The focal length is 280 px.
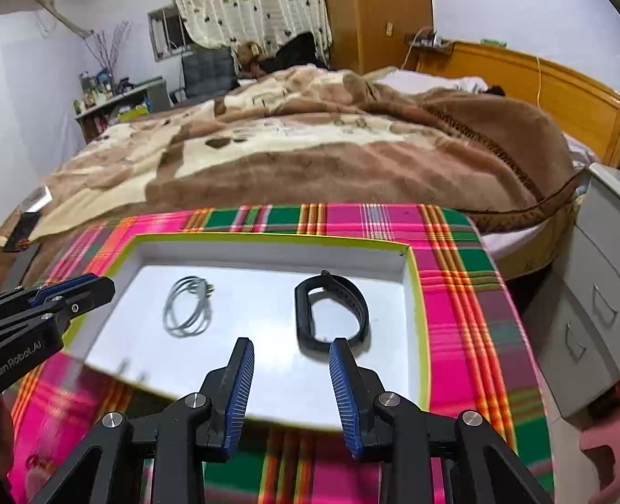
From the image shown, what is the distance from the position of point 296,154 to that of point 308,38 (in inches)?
81.92

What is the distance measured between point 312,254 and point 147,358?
0.168m

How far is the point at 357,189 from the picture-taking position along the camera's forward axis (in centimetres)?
47.9

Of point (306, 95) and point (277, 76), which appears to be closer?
point (306, 95)

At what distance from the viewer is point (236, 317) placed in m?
0.218

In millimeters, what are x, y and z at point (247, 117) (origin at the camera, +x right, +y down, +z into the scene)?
(-217, -494, 923)

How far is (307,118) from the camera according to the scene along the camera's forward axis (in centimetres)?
83.4

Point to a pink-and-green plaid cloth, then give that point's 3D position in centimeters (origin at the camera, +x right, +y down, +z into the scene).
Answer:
(465, 262), at (16.0, 0.7, 25.7)

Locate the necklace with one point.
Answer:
[188, 309]

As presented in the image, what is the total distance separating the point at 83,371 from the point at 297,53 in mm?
2490

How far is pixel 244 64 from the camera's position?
1922 mm

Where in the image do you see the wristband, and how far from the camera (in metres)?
[333,312], 0.217 metres

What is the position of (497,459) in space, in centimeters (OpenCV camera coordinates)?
(5.2, 5.2, 4.6)

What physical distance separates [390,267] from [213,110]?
3.549 ft

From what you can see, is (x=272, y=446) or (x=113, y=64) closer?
(x=272, y=446)

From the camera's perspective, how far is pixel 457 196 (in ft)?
1.526

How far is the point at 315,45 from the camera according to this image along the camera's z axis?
195.4cm

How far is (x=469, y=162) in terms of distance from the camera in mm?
564

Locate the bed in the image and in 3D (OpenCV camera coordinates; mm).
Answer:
(314, 143), at (13, -261, 643)

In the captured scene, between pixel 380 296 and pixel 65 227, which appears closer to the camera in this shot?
pixel 380 296

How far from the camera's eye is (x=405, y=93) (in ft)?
3.541
